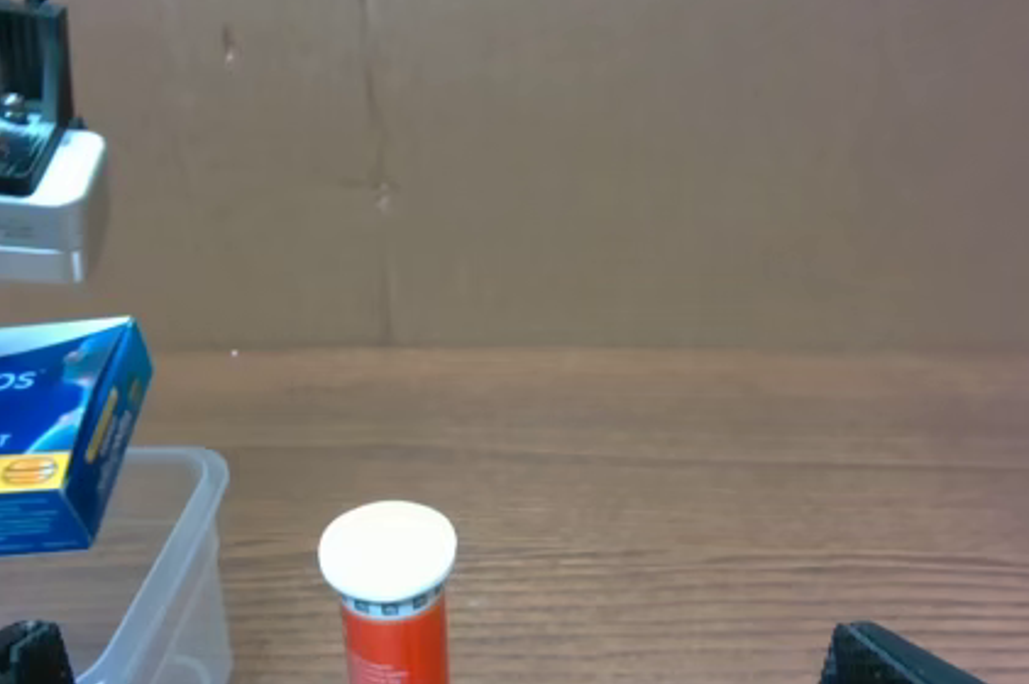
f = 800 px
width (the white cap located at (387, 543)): 33 mm.
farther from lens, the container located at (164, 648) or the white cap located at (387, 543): The container.
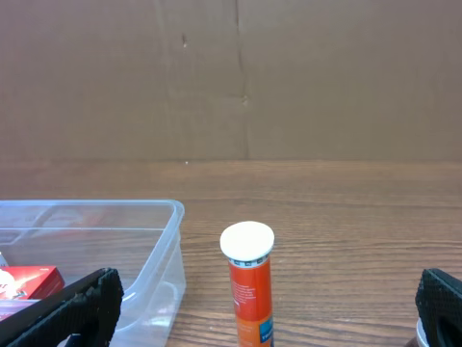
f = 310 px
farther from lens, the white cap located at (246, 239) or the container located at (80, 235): The container.
